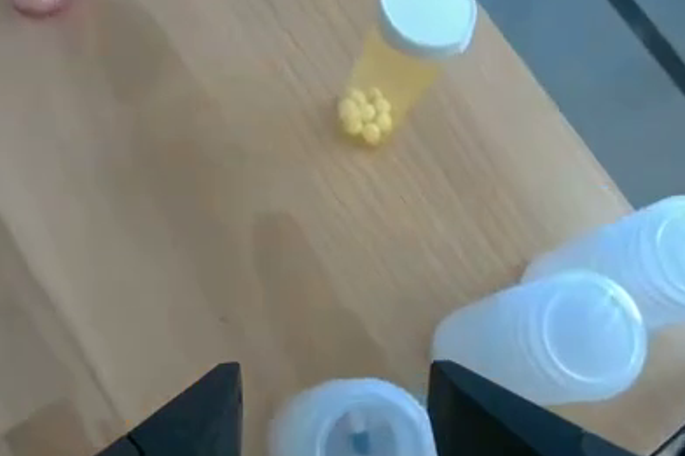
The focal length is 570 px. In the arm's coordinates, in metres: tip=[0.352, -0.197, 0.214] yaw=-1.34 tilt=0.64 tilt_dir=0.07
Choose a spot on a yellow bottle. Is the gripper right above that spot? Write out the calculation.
Yellow bottle: at (402, 51)
Going straight down, the gripper lands at: (303, 403)
Offset right in the image ≈ 0.021 m
Offset up in the image ≈ 0.088 m
Image right, in the arm's axes = (cos(yaw), sin(yaw)) = (cos(-1.34), sin(-1.34)) = (0.229, -0.973)
Image up, in the arm's axes = (-sin(yaw), cos(yaw)) = (0.973, 0.229)
Move = offset right * image right + offset up * image up = 0.021 * (0.229, -0.973) + 0.088 * (0.973, 0.229) = (0.090, 0.000) m
Goal = tip + move = (0.352, -0.197) + (0.090, 0.000) = (0.442, -0.197) m
Length of the move = sqrt(0.090^2 + 0.000^2) = 0.090 m
Lined up (within 0.02 m)? 0.090 >= 0.02, so no
